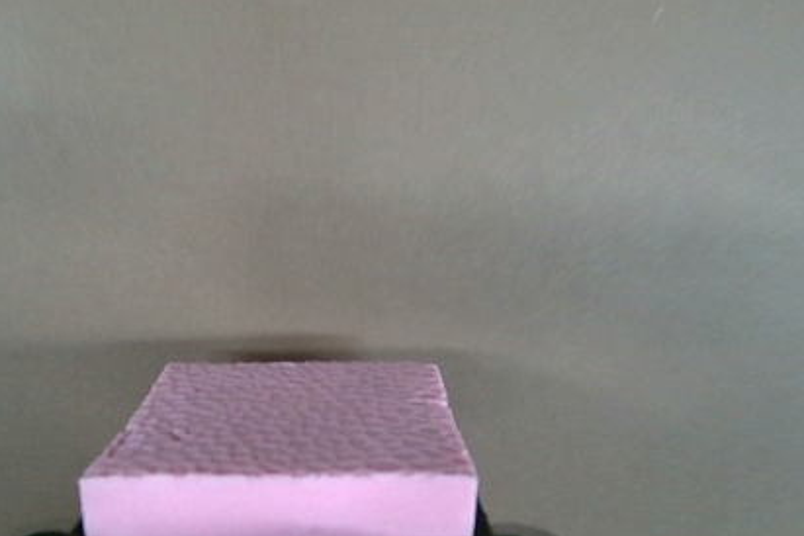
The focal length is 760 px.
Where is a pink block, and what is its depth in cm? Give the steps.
Location: (282, 507)
Endpoints: (85, 523), (472, 523)
Apparent size = 472 - 85 = 387 px
Physical size: about 5.8 cm
Depth = focal length * physical size / apparent size = 760 * 5.8 / 387 = 11.4 cm
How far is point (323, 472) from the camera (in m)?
0.111
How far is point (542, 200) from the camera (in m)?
0.204
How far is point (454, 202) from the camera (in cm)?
20.1
